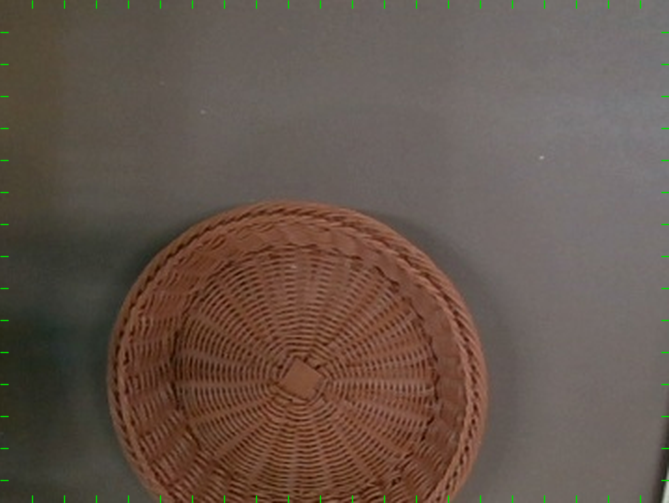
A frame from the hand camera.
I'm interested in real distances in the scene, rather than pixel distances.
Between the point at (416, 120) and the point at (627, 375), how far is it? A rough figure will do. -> 266 mm.
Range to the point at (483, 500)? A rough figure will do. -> 598 mm.
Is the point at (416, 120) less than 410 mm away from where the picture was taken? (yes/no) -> No.
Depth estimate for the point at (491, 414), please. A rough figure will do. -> 587 mm.
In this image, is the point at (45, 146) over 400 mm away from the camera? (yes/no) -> Yes.
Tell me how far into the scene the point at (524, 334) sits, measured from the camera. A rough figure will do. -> 574 mm.
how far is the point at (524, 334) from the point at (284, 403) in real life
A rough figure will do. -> 204 mm.
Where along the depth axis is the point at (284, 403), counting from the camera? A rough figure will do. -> 594 mm.
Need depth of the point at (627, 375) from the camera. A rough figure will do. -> 568 mm.
